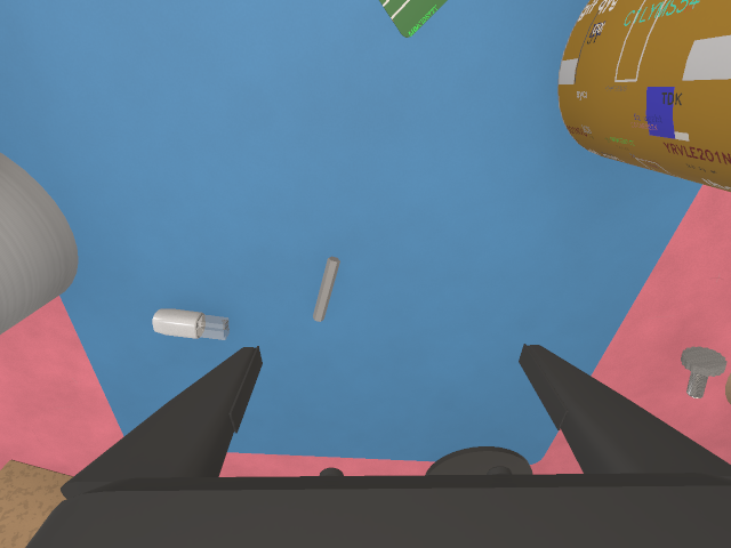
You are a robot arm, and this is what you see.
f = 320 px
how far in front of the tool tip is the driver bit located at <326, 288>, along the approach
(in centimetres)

5.6 centimetres

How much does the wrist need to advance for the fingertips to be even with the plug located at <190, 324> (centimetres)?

5.1 centimetres

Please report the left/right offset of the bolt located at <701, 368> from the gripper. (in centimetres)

19.0 centimetres to the right

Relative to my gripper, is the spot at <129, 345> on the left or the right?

left

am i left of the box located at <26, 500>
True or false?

false

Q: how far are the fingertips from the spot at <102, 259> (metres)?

0.164 metres

